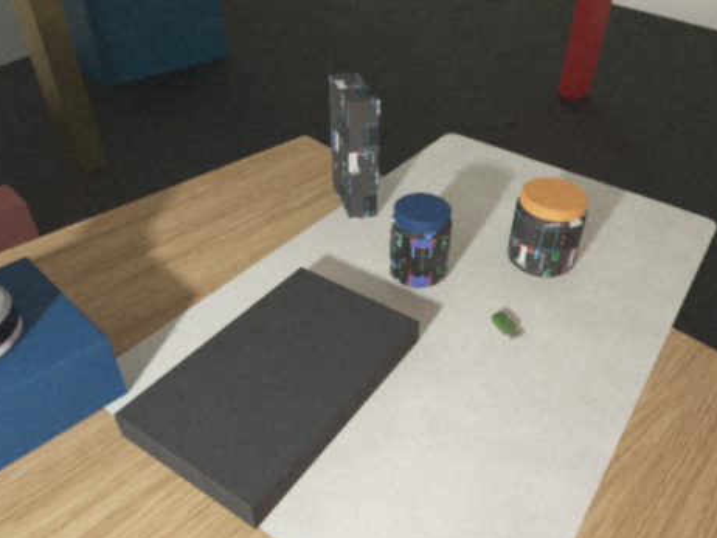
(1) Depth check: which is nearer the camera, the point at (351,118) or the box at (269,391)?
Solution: the box at (269,391)
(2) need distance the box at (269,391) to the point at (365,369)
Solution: 89 mm
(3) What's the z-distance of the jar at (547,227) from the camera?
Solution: 661 mm
